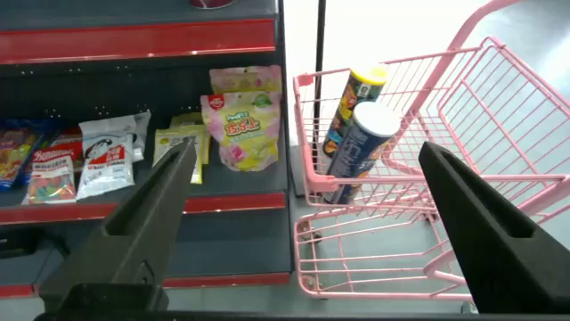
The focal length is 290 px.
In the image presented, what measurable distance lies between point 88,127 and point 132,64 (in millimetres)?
210

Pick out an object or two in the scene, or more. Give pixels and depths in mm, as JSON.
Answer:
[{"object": "pale green bag", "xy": [242, 129], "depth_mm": 655}]

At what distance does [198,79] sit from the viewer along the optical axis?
30.72 inches

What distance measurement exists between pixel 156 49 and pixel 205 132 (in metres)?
0.417

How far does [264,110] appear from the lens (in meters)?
0.638

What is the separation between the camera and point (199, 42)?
384mm

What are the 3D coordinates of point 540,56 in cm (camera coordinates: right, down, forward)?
(189.3, -76.4, 214.5)

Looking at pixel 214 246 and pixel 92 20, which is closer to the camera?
pixel 92 20

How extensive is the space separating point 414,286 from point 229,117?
0.902m

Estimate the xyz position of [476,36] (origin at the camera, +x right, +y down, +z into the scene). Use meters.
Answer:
(1.566, -1.005, 2.351)

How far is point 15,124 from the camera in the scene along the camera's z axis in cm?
83.2

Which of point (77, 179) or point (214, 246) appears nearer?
point (77, 179)

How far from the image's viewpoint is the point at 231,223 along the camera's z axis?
1064 millimetres

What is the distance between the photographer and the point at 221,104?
0.639 metres

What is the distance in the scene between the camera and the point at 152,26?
0.372 m

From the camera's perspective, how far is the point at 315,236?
112.1 centimetres

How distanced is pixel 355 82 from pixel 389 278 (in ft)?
2.770

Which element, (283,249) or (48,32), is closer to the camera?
(48,32)
